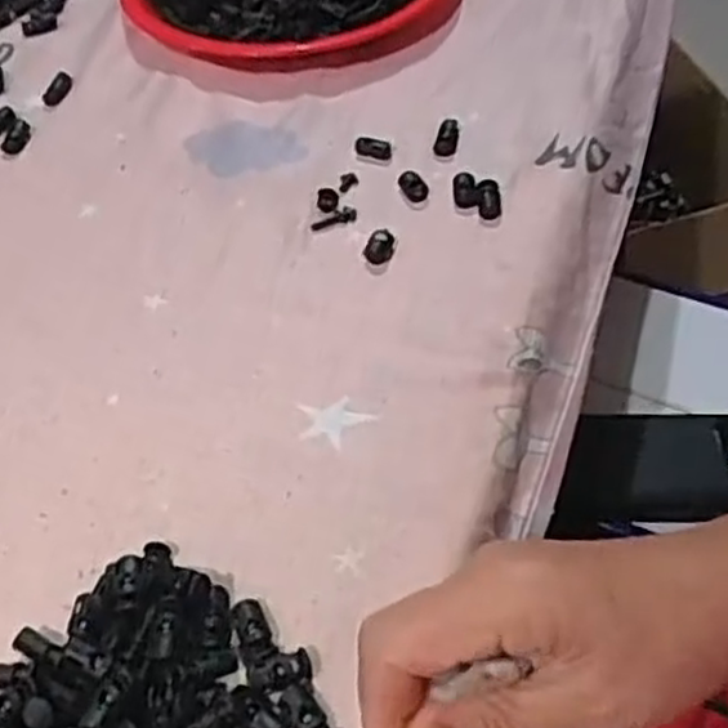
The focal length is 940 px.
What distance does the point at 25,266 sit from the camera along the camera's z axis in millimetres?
564

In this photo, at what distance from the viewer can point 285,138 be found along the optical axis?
0.63 metres

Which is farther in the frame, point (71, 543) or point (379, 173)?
point (379, 173)

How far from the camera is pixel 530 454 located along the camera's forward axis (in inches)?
19.10

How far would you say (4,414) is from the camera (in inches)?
19.31

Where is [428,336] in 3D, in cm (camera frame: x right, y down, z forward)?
(3.5, -1.5, 51.3)

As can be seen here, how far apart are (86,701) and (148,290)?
0.818 ft

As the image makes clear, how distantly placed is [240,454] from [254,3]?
0.38 m

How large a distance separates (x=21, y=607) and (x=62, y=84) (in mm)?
399

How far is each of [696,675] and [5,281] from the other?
437 mm

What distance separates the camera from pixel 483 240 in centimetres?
56.1

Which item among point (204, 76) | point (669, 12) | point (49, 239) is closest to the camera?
point (49, 239)

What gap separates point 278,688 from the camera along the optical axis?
1.275 ft

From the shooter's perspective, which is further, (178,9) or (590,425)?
(178,9)

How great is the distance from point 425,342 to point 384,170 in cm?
14.6

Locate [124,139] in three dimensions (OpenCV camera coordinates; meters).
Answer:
(-0.161, -0.150, 0.625)

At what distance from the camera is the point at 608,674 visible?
0.27 metres

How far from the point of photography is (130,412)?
48.9 cm

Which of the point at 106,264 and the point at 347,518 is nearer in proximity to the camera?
the point at 347,518

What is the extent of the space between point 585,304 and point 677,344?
193 mm

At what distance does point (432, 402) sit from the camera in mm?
487

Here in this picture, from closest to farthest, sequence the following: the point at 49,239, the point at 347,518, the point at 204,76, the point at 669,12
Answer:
the point at 347,518 < the point at 49,239 < the point at 204,76 < the point at 669,12

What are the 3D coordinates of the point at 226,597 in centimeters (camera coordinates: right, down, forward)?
(-6.0, 10.2, 41.3)
